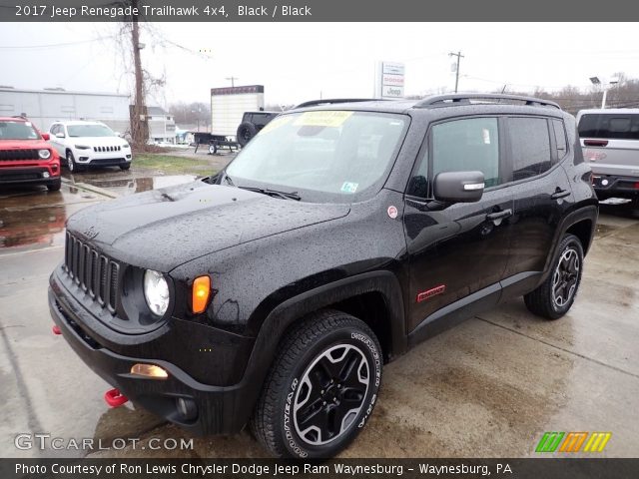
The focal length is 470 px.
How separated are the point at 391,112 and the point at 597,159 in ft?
25.8

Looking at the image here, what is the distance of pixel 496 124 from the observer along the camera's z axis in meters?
3.41

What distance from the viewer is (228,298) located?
1996mm

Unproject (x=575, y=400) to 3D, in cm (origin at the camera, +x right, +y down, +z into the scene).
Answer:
(170, 107, 310)

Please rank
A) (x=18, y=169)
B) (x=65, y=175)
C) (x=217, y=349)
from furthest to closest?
1. (x=65, y=175)
2. (x=18, y=169)
3. (x=217, y=349)

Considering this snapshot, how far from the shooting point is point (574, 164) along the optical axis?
4184 millimetres

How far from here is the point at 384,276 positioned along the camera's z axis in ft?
8.17

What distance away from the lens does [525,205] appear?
11.4 ft

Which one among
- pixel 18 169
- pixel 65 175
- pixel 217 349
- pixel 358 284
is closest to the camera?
pixel 217 349

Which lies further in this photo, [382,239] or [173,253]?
[382,239]

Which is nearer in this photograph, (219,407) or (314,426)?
(219,407)

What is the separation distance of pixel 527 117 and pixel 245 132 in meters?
7.81

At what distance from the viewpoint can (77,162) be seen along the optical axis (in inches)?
559

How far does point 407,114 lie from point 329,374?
166 cm

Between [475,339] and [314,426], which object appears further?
[475,339]

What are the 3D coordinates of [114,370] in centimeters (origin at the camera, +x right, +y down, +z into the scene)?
(-93, 59, 211)

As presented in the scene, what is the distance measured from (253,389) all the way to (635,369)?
9.98 ft

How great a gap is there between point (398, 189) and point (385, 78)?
23063 millimetres

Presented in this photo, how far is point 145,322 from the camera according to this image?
2.07 meters

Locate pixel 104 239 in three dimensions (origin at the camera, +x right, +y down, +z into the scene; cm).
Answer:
(-109, 0, 236)

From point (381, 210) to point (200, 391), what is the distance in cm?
132

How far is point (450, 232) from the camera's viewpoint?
9.43 ft

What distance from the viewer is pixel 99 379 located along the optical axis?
10.4ft
